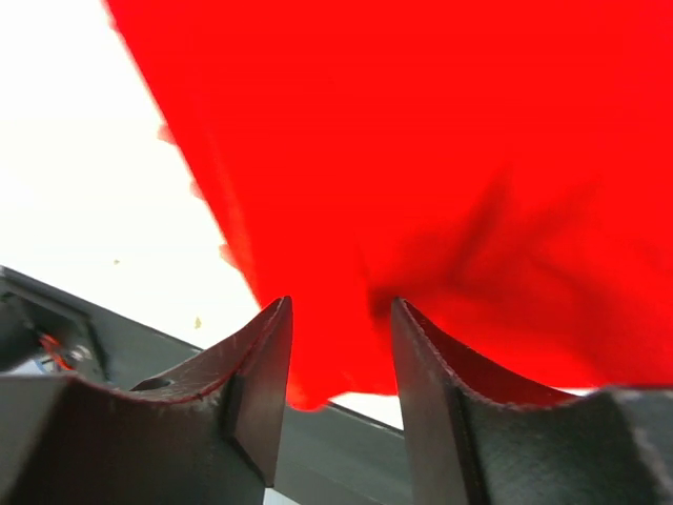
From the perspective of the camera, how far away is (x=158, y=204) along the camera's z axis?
0.232 meters

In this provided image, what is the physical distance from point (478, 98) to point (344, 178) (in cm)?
5.6

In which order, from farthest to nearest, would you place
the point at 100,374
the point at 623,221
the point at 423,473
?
the point at 100,374, the point at 623,221, the point at 423,473

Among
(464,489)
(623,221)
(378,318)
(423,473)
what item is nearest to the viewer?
(464,489)

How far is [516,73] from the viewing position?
117mm

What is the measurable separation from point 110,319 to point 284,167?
0.771 feet

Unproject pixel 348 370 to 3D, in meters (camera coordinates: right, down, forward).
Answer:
(0.002, 0.056, 0.209)

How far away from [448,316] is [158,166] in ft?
0.544

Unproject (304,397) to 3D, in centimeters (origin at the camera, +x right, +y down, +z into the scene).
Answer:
(-2.2, 7.5, 22.4)

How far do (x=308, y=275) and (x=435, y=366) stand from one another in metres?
0.112

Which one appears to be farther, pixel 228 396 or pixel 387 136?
pixel 387 136

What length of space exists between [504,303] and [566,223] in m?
0.037

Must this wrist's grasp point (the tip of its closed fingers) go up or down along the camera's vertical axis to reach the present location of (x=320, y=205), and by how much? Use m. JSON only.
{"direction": "up", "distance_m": 0.040}

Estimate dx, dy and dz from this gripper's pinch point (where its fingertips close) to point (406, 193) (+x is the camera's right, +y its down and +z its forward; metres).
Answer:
(0.023, -0.041, -0.003)

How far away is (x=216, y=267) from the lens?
0.761 feet

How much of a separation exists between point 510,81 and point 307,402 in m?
0.182

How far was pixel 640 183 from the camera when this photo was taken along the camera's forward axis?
0.367 feet

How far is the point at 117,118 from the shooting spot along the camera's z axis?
21.6 cm

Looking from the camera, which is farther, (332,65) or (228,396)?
(332,65)

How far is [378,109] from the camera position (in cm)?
14.1

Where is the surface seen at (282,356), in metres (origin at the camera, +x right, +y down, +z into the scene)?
(-0.019, 0.029, 0.125)

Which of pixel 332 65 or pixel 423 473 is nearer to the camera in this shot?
pixel 423 473

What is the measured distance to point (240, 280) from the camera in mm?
226

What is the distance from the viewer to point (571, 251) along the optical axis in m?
0.128

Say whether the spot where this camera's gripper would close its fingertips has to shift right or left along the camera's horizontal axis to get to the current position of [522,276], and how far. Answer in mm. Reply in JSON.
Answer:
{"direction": "right", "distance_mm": 62}

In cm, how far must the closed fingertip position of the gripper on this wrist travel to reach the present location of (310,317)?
5.5

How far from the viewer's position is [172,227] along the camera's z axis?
0.235 m
